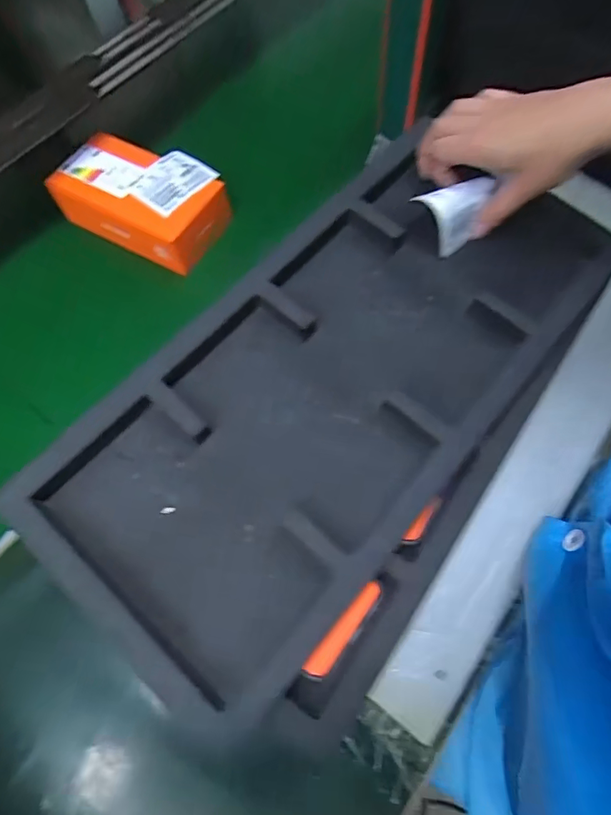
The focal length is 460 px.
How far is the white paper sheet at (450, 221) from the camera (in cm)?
38.9
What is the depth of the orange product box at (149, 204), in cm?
55.1
